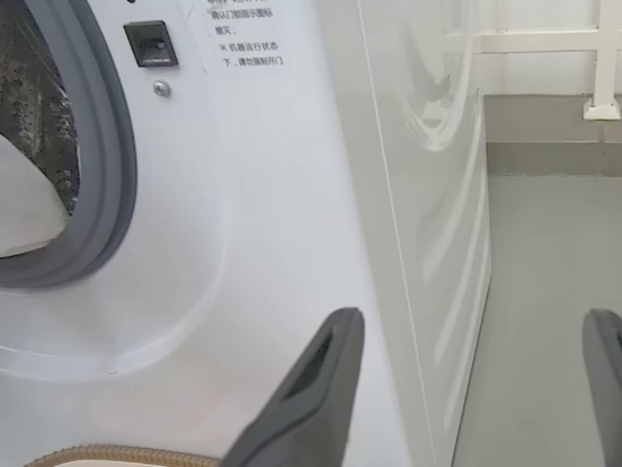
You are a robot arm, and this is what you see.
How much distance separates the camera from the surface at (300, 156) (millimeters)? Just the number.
269
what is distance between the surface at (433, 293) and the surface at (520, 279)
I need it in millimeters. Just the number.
349
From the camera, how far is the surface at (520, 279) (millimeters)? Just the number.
705
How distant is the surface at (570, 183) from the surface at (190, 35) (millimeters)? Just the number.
767
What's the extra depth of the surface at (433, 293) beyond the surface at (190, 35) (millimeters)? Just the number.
155
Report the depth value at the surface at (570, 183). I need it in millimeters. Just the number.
856
